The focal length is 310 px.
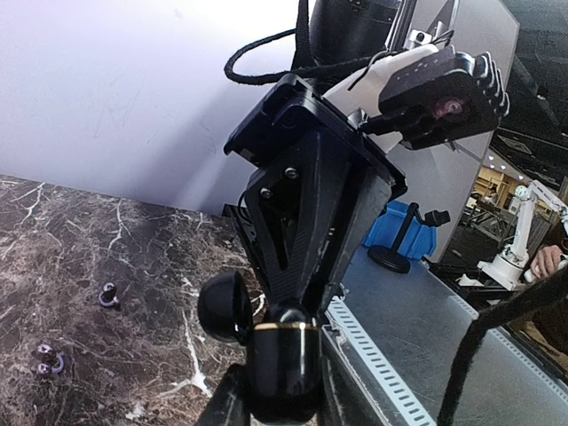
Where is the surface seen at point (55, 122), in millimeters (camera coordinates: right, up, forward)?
(-472, 197, 511)

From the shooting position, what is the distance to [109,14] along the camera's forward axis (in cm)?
46.2

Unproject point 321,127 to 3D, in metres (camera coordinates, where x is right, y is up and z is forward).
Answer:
(0.021, 0.041, 0.139)

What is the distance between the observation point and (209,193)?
68.7cm

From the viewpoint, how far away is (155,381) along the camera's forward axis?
226mm

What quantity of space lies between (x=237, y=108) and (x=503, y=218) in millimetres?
5613

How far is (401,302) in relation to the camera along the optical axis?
515mm

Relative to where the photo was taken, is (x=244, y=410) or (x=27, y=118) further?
(x=27, y=118)

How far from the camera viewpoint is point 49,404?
157mm

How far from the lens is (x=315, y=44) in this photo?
188mm

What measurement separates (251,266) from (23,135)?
0.577 metres

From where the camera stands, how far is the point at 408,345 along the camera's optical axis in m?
0.388

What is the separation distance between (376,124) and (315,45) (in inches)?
3.43

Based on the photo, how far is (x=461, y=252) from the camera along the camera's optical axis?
3.822 metres

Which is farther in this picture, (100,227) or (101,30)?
(101,30)

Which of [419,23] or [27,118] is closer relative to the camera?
[27,118]

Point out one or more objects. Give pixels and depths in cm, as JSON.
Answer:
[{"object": "glossy black gold-rimmed charging case", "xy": [282, 354], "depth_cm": 7.2}]

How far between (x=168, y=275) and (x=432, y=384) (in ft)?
1.239
